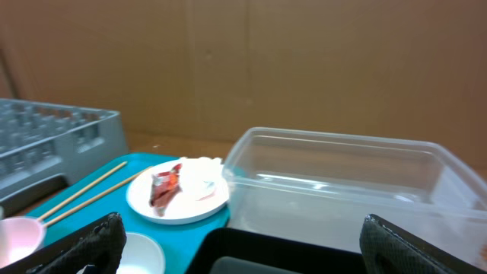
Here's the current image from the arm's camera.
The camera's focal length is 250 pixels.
### How much reach is still needed along the approach axis to get level with the pink bowl seen at (x=23, y=230)?
approx. 15.9 cm

### Up or down, and how much, to bring the fingers in line with the pink bowl seen at (x=23, y=230) in the wrist camera picture?
16.8 cm down

### Sideways, where's the pink bowl seen at (x=23, y=230) compared to the fingertips?
27.9 cm to the left

